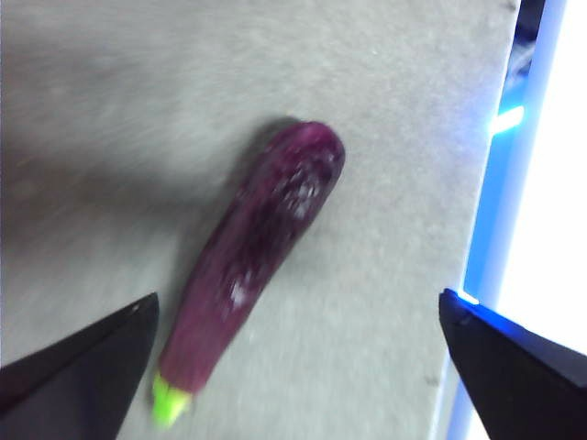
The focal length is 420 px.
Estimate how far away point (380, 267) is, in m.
0.24
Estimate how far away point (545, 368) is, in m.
0.09
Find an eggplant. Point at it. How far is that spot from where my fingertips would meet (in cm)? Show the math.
Where the fingertips would meet: pixel (300, 304), depth ≈ 13.3 cm
Eggplant: pixel (280, 197), depth ≈ 19.4 cm
Forward = object depth − fingertip depth = 19.4 − 13.3 = 6.1 cm
Right of the fingertips ≈ -0.9 cm
Down from the fingertips ≈ -3.8 cm
Straight-line distance = √(forward² + right² + down²) = √(6.1² + (-0.9)² + (-3.8)²) = 7.2 cm
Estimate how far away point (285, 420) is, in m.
0.23
